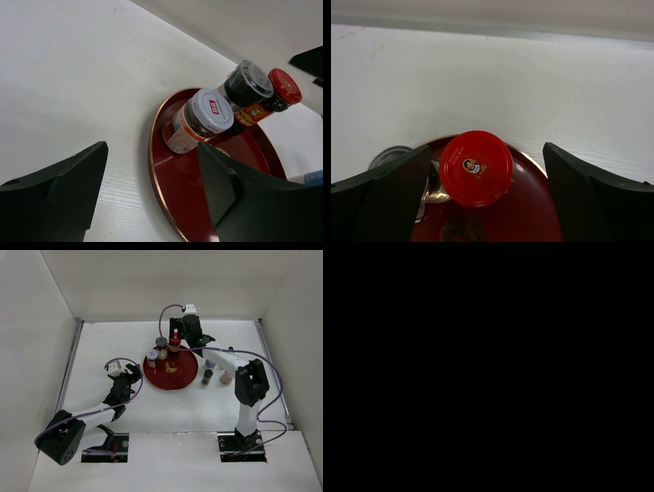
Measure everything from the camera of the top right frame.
Depth to the red-capped jar at (476, 168), please.
A: 8.1 centimetres B: 17.2 centimetres C: 5.6 centimetres D: 11.8 centimetres
=> B
Depth to the spot at pixel (365, 66), please.
A: 20.8 centimetres B: 6.1 centimetres C: 38.7 centimetres D: 11.2 centimetres
=> C
Depth to the spot at pixel (646, 146), please.
A: 16.0 centimetres B: 29.1 centimetres
=> B
